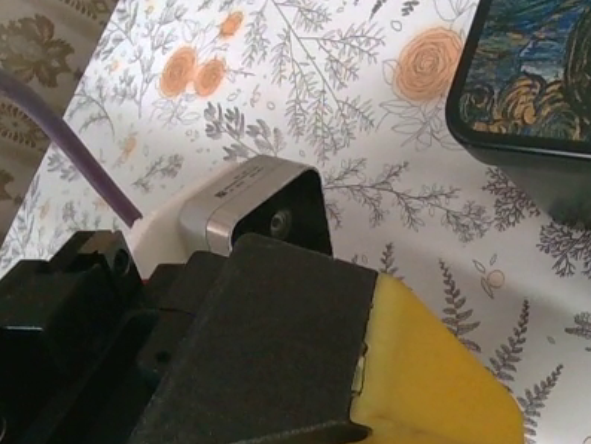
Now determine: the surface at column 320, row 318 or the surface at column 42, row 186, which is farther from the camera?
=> The surface at column 42, row 186
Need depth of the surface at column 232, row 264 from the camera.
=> 117 millimetres
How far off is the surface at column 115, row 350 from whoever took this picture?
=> 116 millimetres
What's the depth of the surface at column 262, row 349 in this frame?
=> 97 millimetres
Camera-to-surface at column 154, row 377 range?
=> 106 millimetres
